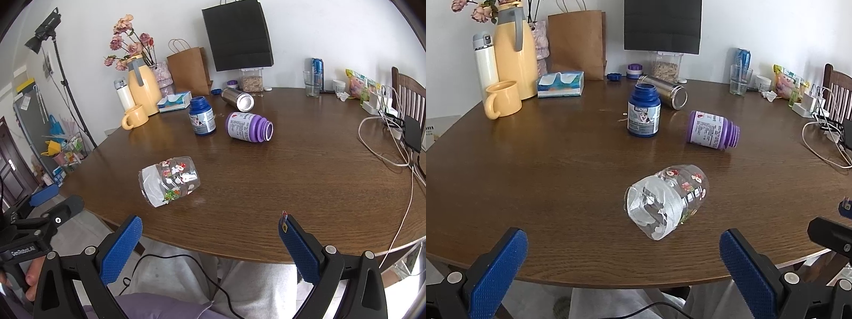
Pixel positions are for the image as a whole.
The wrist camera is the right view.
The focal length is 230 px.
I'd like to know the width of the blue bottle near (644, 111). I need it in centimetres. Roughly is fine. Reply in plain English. The real width of the blue bottle near (644, 111) is roughly 6 centimetres.
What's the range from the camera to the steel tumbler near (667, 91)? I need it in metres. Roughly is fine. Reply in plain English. The range from the camera to the steel tumbler near (667, 91) is 0.55 metres.
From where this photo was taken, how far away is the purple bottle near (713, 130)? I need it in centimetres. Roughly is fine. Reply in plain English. From the lens, the purple bottle near (713, 130) is about 39 centimetres away.
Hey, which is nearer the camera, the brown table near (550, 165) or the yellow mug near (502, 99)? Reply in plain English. Between the brown table near (550, 165) and the yellow mug near (502, 99), the one closer to the camera is the brown table.
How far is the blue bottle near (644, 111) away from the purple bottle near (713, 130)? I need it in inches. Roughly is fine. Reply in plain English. Taking depth into account, the blue bottle near (644, 111) and the purple bottle near (713, 130) are 5 inches apart.
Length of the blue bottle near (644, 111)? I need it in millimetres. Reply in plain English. Taking its longest dimension, the blue bottle near (644, 111) measures about 105 millimetres.
